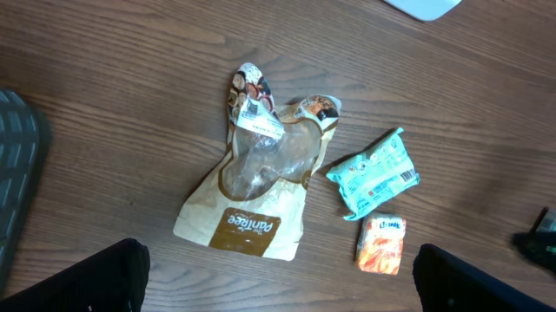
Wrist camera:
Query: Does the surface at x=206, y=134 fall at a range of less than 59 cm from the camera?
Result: yes
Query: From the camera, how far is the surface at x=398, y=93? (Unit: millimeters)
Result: Somewhere near 376 mm.
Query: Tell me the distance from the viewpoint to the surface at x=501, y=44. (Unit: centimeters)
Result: About 39.8 cm.
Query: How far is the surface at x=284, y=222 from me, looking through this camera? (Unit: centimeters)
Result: 33.4 cm.
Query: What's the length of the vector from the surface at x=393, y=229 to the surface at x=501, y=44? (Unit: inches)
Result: My estimate is 12.2 in.
